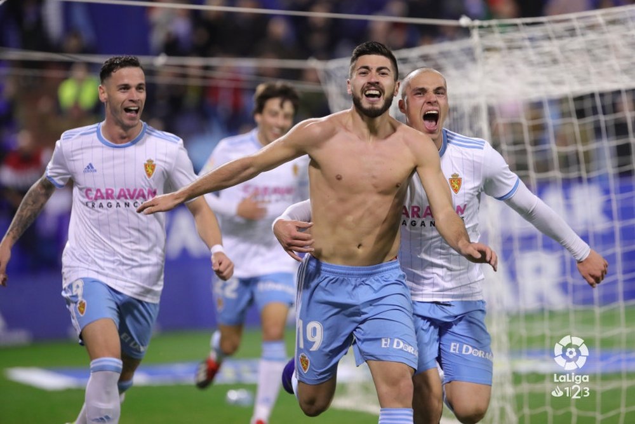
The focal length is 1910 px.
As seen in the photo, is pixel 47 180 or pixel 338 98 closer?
pixel 47 180

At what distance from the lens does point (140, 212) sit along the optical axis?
1100cm

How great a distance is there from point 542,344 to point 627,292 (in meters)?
4.23

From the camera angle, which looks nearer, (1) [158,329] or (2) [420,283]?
(2) [420,283]

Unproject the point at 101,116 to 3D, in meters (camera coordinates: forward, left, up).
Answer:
(31.53, 3.57, 1.57)

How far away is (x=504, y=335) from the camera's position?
15422 millimetres

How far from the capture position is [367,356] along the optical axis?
430 inches

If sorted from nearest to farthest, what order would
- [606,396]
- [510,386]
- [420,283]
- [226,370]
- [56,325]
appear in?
[420,283], [510,386], [606,396], [226,370], [56,325]

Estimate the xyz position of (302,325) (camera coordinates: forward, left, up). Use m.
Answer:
(11.60, 0.09, -0.69)

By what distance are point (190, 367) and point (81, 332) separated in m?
11.2

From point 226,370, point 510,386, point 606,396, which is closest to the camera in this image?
point 510,386

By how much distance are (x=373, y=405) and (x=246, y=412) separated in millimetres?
1467

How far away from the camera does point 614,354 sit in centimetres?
2231

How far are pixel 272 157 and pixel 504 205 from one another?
15546mm

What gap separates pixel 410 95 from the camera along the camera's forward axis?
12164 millimetres

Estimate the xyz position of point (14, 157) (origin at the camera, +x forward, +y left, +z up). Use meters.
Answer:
(29.30, 4.64, 0.83)

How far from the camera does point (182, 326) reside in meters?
29.6

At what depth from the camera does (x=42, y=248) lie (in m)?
28.9

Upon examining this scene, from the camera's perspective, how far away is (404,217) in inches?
475

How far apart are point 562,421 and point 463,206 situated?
4492 millimetres

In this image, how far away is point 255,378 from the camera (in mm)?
21750

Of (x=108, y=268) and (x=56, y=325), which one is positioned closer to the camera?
(x=108, y=268)

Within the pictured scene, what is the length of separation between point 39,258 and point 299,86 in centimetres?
606
